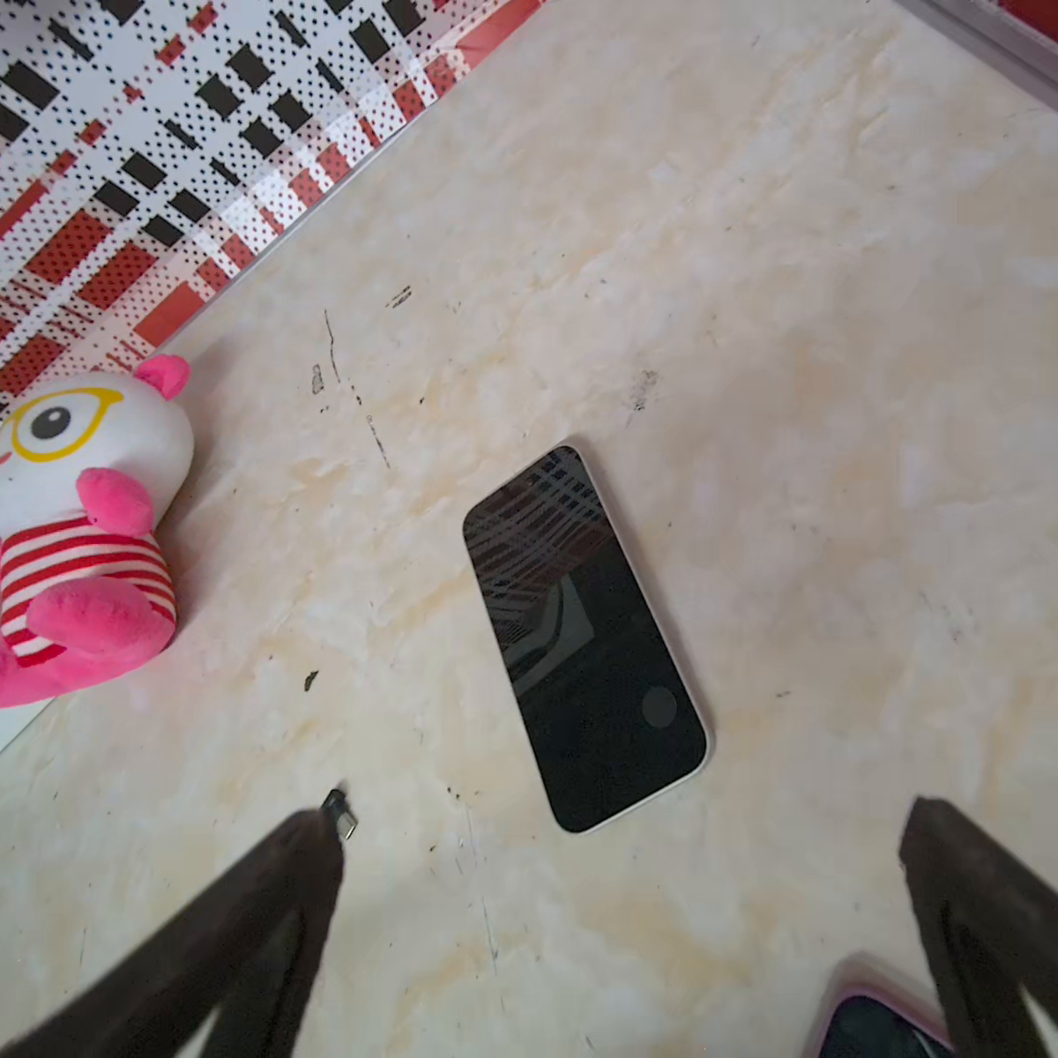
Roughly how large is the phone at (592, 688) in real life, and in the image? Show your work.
True size: about 15.0 cm
Edges: (499, 488), (644, 799)
Size in the image = sqrt((644 - 499)^2 + (799 - 488)^2) = 343 px
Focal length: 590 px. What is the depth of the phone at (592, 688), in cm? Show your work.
Depth = focal length * true size / size in the image = 590 * 15.0 / 343 = 25.8 cm
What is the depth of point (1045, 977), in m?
0.066
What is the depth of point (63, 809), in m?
0.368
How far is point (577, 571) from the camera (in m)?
0.266
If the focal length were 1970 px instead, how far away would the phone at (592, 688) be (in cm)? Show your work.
Depth = focal length * true size / size in the image = 1970 * 15.0 / 343 = 86.2 cm
